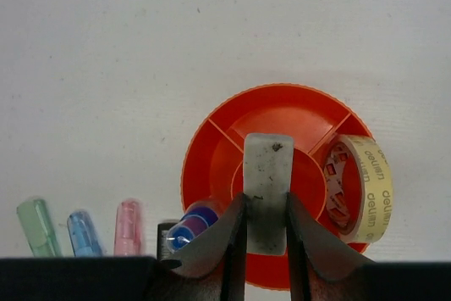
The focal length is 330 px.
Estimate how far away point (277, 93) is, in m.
0.253
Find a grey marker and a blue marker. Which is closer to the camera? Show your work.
Grey marker: pixel (267, 164), depth ≈ 14.1 cm
Blue marker: pixel (84, 235), depth ≈ 34.0 cm
Comparison: 14.1 < 34.0
Closer: grey marker
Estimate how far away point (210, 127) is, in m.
0.249
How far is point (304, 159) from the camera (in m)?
0.218
